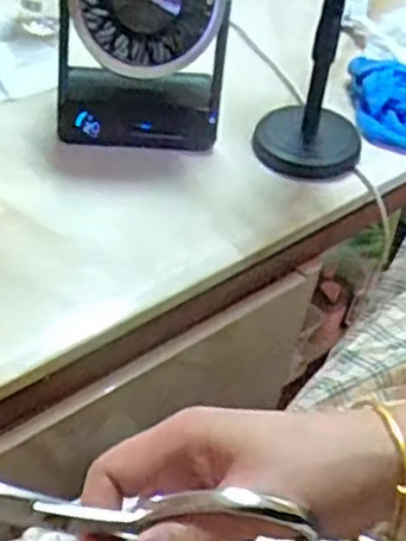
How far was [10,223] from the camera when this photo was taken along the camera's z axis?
723mm

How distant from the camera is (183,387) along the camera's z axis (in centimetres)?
123.3

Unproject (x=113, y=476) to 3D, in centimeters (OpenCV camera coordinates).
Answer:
(-3.9, 9.0, 34.6)

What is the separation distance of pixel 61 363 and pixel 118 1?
0.33 meters

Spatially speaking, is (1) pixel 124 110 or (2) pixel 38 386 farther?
(1) pixel 124 110

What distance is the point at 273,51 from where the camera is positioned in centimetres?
108.2

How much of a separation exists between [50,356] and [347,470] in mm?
361

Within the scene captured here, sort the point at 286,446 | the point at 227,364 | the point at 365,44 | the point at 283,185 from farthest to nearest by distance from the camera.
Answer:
the point at 227,364
the point at 365,44
the point at 283,185
the point at 286,446

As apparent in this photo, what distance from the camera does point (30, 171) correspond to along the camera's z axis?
0.77 meters

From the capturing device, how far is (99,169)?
2.648ft

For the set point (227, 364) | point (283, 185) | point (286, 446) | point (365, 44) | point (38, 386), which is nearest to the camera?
point (286, 446)

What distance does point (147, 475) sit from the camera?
0.34 m

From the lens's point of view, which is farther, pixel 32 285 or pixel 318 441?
pixel 32 285

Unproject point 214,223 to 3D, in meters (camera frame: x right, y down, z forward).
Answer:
(0.010, -0.045, 0.787)

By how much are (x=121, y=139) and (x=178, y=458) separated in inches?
20.87

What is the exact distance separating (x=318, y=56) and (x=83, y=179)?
0.25 meters

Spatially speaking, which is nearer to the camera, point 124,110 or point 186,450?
point 186,450

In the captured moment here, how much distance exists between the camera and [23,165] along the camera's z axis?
2.523ft

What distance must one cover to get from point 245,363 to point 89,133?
542mm

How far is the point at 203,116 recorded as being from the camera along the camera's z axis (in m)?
0.83

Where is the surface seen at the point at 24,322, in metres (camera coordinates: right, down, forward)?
(-0.148, 0.043, 0.658)

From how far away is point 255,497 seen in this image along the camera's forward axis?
1.027 feet

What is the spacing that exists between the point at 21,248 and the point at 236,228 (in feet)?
0.68
